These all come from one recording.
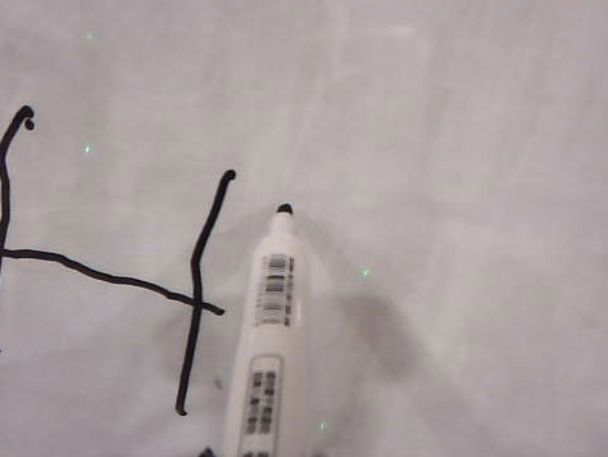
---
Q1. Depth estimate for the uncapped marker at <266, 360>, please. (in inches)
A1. The camera sees the uncapped marker at <266, 360> at a depth of 4.3 inches.

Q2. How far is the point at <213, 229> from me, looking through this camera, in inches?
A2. The point at <213, 229> is at a depth of 7.0 inches.

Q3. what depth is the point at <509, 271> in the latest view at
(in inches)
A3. The z-distance from the camera to the point at <509, 271> in the latest view is 6.7 inches.

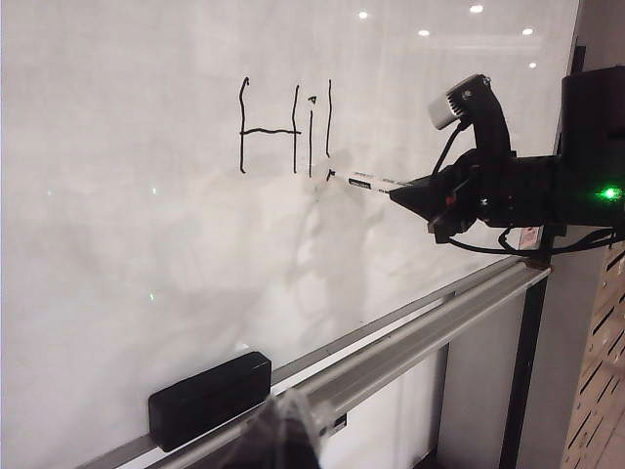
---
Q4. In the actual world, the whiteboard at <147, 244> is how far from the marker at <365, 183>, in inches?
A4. A straight line from the whiteboard at <147, 244> to the marker at <365, 183> would be 9.1 inches long.

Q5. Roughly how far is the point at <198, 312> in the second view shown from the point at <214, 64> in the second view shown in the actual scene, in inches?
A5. The 3D distance between the point at <198, 312> in the second view shown and the point at <214, 64> in the second view shown comes to 8.8 inches.

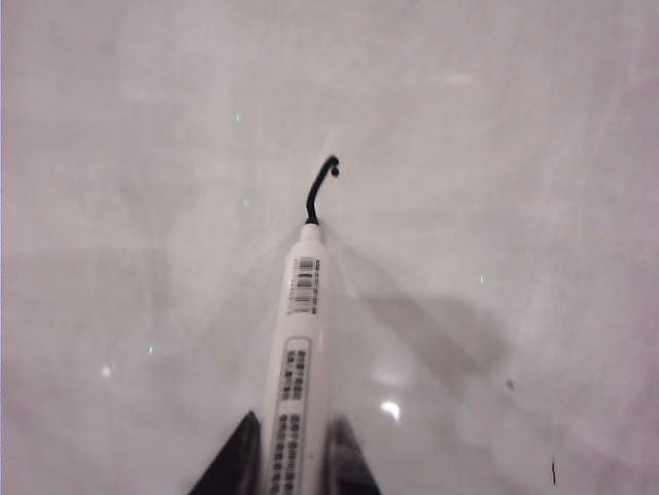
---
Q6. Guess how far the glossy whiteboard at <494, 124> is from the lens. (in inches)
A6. Along the camera's viewing axis, the glossy whiteboard at <494, 124> is 5.7 inches out.

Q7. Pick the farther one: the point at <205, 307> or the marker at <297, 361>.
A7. Of the point at <205, 307> and the marker at <297, 361>, the camera is farther from the point at <205, 307>.

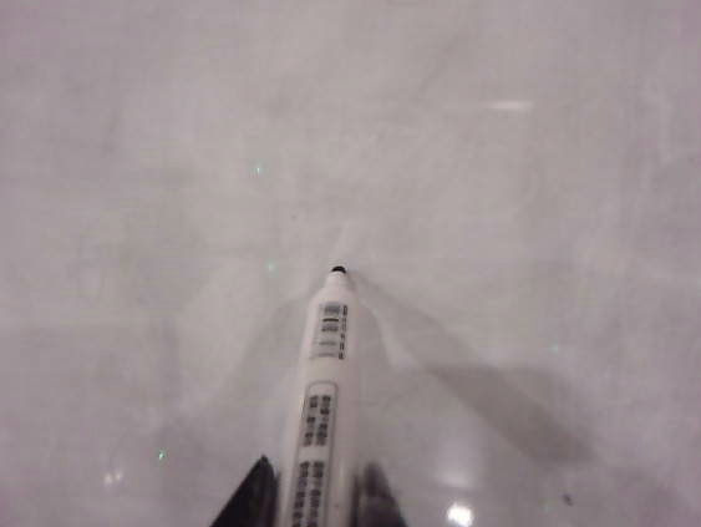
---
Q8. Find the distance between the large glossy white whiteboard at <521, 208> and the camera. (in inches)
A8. From where the picture was taken, the large glossy white whiteboard at <521, 208> is about 6.4 inches away.

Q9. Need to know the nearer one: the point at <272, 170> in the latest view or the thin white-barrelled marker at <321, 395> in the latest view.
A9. Between the point at <272, 170> in the latest view and the thin white-barrelled marker at <321, 395> in the latest view, the one that comes first in depth is the thin white-barrelled marker at <321, 395> in the latest view.

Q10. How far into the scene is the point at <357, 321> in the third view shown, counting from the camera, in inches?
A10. The distance from the camera to the point at <357, 321> in the third view shown is 6.9 inches.

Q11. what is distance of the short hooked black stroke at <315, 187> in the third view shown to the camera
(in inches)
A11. From where the picture was taken, the short hooked black stroke at <315, 187> in the third view shown is about 6.4 inches away.

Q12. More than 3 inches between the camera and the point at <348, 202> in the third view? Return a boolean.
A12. true

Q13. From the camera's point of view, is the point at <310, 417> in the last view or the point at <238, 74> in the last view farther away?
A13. In terms of distance to the camera, between the point at <238, 74> in the last view and the point at <310, 417> in the last view the larger belongs to the point at <238, 74> in the last view.

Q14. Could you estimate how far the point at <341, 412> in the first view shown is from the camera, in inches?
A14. Judging by eye, the point at <341, 412> in the first view shown is 7.5 inches from the camera.

